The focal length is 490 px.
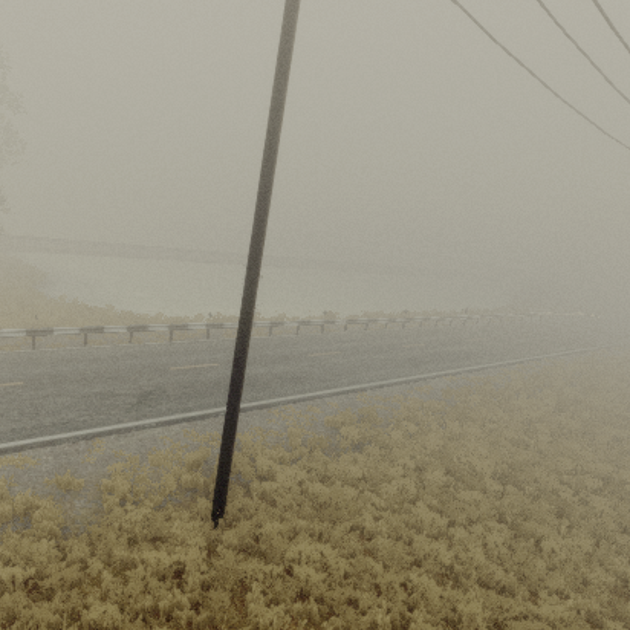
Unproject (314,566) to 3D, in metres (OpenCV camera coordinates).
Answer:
(-0.02, 4.88, 8.96)

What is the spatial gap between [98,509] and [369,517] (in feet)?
19.8

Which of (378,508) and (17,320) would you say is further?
(17,320)

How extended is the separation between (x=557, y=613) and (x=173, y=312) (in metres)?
25.9

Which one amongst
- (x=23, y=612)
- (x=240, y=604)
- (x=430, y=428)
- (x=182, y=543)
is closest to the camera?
(x=23, y=612)

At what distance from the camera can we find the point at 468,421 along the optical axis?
18.4 m

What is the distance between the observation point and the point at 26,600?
6.95 m

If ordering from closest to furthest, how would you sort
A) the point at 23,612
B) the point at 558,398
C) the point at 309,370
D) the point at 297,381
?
the point at 23,612, the point at 297,381, the point at 309,370, the point at 558,398

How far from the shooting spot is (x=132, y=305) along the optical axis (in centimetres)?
3029

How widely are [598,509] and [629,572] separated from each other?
283 cm

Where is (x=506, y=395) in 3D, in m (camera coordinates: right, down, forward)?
(8.38, 3.73, 22.70)

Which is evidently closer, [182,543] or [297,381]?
[182,543]

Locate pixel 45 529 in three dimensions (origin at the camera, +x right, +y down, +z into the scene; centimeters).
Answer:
(-508, 403, 821)

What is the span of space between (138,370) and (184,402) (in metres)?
2.99

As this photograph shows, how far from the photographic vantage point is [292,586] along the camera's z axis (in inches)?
320

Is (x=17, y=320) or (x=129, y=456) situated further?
(x=17, y=320)

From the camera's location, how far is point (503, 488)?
14262mm

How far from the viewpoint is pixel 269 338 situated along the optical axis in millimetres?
25467

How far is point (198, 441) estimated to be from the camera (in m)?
13.3

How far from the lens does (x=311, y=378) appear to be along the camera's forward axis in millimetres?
20028

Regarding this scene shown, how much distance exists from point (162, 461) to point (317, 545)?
4.63 m
